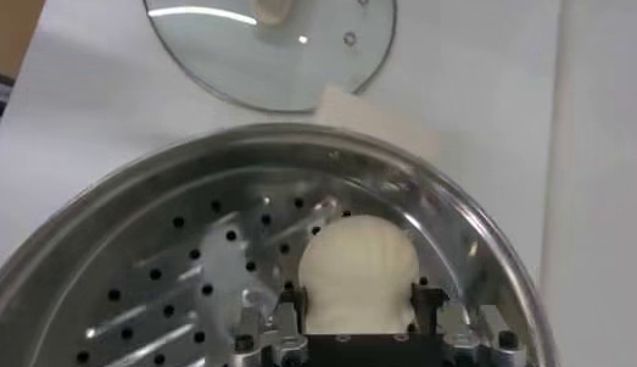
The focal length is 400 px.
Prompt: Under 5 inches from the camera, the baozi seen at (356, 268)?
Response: No

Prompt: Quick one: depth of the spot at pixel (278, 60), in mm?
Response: 450 millimeters

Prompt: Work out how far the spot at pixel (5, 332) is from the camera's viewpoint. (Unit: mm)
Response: 185 millimeters

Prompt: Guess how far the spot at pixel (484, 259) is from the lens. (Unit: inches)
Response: 9.2 inches

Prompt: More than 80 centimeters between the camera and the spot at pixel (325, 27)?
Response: No

